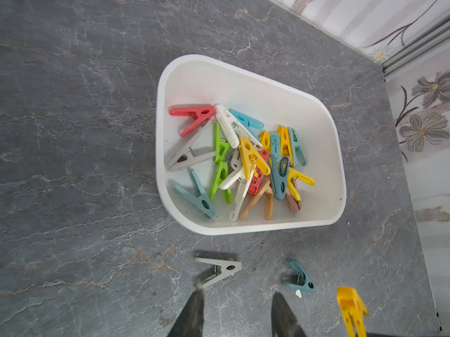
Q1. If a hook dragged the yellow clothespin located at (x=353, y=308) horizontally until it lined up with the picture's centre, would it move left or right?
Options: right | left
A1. left

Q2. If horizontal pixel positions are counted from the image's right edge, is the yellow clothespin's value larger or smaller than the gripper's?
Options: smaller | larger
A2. smaller

